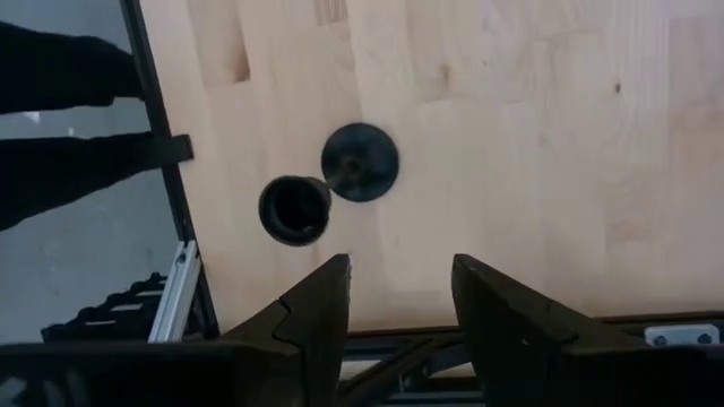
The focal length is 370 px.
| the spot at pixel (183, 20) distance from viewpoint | 0.332 m. |
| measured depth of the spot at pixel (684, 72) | 0.276 m. |
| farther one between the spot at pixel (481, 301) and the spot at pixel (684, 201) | The spot at pixel (684, 201). |
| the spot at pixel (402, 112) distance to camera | 0.317 m. |
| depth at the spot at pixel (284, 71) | 0.327 m. |
